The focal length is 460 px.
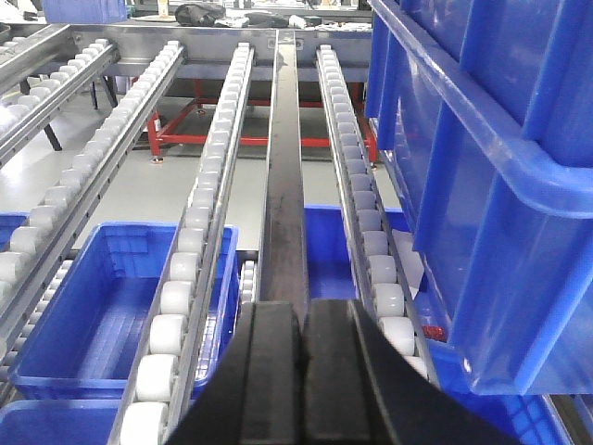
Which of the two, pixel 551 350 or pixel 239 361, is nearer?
pixel 239 361

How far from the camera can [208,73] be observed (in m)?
0.953

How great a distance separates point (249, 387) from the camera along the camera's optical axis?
0.082 m

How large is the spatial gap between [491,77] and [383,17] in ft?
0.758

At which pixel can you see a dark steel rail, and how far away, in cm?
(283, 185), 48.1 cm

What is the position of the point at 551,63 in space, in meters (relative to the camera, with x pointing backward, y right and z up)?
(-0.200, 0.110, 0.063)

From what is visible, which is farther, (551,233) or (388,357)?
(551,233)

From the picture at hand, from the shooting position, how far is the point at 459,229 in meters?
0.308

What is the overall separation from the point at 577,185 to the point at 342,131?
48.4 cm

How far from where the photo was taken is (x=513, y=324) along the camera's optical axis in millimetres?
249

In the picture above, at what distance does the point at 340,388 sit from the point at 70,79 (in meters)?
0.817

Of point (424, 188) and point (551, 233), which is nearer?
point (551, 233)

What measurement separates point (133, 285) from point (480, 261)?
0.974 m

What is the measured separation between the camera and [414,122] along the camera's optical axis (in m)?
0.428

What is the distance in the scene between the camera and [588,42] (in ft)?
0.589

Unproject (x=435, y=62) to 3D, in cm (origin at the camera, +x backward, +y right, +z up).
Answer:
(-30.0, 9.1, 9.5)

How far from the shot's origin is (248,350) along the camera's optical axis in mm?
94

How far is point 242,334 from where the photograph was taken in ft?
0.327
